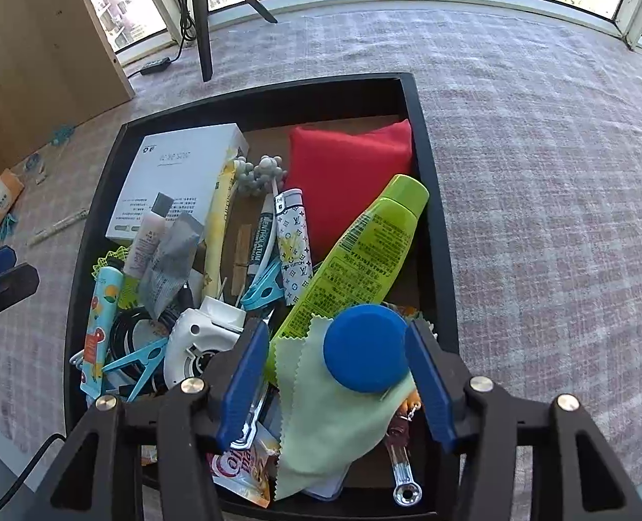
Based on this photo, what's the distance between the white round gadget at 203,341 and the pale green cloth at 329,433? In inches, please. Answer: around 3.5 inches
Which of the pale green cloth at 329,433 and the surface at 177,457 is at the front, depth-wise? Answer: the surface at 177,457
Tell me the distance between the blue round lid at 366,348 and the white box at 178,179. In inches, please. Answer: around 8.2 inches
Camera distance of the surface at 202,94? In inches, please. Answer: around 13.3 inches
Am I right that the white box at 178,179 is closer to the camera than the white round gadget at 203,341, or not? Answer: no
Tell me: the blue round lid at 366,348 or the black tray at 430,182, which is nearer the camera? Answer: the blue round lid
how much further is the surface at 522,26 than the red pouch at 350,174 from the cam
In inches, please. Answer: around 3.9 inches
